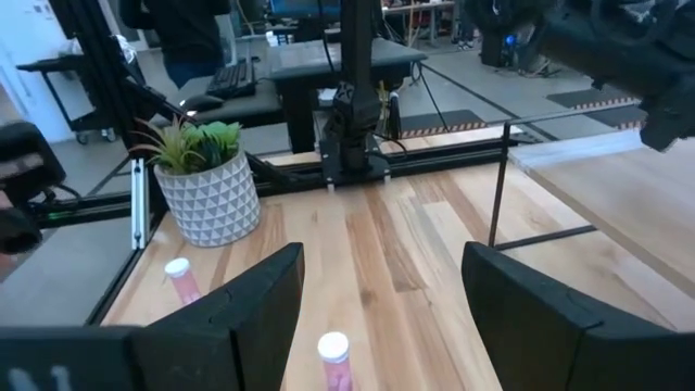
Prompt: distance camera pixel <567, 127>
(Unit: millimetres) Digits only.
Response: 2768

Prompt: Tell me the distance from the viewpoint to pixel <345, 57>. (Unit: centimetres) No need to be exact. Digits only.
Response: 56

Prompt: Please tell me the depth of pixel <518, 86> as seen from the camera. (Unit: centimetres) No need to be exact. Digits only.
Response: 383

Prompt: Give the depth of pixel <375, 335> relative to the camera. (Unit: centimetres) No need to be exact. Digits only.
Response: 38

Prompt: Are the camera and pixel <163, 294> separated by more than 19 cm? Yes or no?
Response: yes

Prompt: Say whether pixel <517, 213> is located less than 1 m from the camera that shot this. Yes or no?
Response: yes

